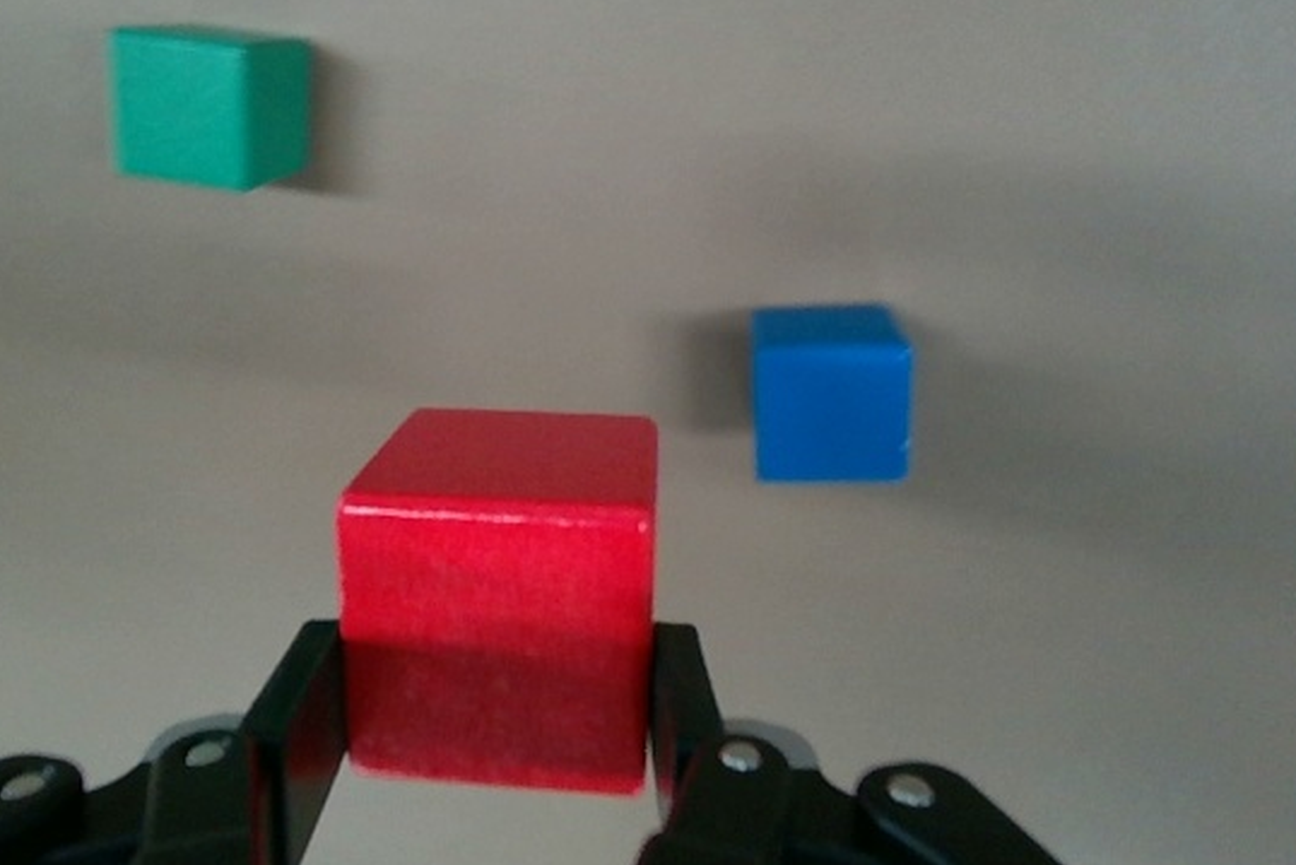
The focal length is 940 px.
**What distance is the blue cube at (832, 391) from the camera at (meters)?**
Around 0.308 m.

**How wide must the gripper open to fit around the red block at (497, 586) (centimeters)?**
Around 5.0 cm.

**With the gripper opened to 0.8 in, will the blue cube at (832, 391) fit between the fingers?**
No.

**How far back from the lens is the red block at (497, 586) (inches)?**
Around 5.8 in.

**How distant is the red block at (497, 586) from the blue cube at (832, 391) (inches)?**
Around 7.5 in.

